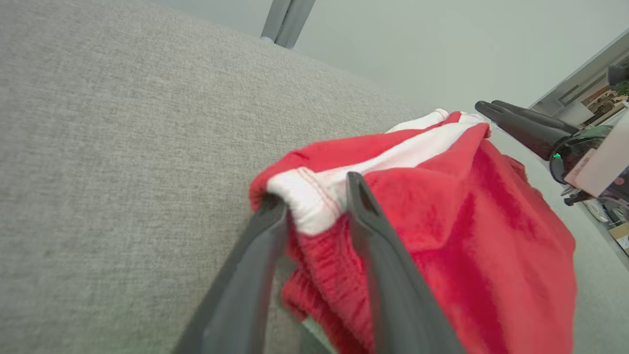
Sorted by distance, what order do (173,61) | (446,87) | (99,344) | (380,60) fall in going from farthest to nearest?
(446,87) → (380,60) → (173,61) → (99,344)

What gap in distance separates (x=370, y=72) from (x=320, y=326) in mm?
643

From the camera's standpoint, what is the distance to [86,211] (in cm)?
9.0

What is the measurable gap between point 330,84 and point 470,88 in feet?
2.380

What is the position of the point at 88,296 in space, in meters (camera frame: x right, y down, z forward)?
(-0.071, 0.038, 0.078)

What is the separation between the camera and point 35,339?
0.219 ft

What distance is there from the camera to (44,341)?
68mm

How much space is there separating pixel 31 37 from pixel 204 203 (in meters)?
0.129

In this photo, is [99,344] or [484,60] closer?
[99,344]

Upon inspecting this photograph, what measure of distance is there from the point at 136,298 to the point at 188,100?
0.103 metres

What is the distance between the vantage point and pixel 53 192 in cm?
8.8

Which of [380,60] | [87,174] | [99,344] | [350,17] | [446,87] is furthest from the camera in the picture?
[446,87]

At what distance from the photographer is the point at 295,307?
0.106m

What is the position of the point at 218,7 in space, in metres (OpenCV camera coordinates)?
(-0.175, -0.309, 0.445)

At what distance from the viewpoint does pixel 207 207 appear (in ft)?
0.369

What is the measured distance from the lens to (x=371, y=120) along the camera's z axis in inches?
9.25

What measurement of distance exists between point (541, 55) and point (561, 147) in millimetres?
737

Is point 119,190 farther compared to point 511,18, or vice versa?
point 511,18

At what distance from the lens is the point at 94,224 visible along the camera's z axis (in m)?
0.089

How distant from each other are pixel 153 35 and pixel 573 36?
104.4cm

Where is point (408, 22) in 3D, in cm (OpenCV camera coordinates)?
(21.2, -34.5, 55.4)

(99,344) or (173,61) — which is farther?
(173,61)

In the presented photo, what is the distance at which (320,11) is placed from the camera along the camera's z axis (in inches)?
19.56
